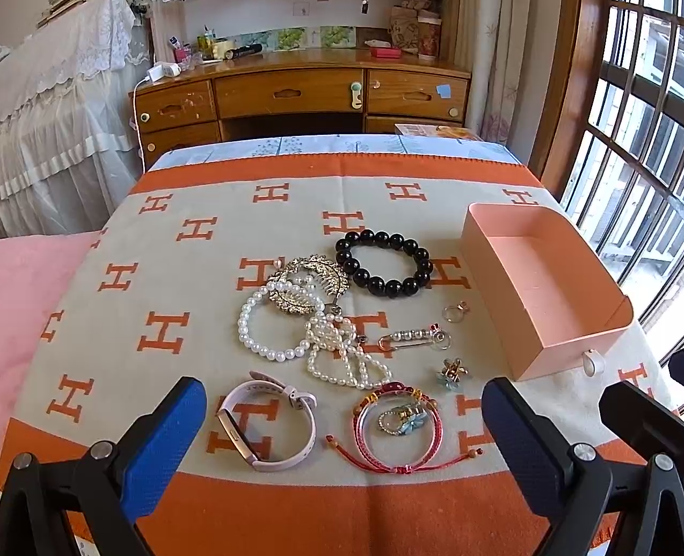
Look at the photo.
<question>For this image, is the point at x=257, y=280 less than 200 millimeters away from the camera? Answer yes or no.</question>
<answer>no</answer>
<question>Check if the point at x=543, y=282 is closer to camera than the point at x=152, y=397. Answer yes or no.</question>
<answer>no</answer>
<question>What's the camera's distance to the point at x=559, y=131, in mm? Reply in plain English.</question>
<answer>Around 704 millimeters.</answer>
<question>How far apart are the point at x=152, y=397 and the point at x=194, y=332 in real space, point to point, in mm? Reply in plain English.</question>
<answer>Roughly 69 millimeters.</answer>
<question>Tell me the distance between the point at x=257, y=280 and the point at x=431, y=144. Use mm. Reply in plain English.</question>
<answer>About 412 millimeters apart.</answer>
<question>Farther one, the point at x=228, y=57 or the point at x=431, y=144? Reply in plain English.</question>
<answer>That's the point at x=228, y=57.</answer>
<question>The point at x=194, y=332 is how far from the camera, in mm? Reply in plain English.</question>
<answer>Roughly 262 millimeters.</answer>
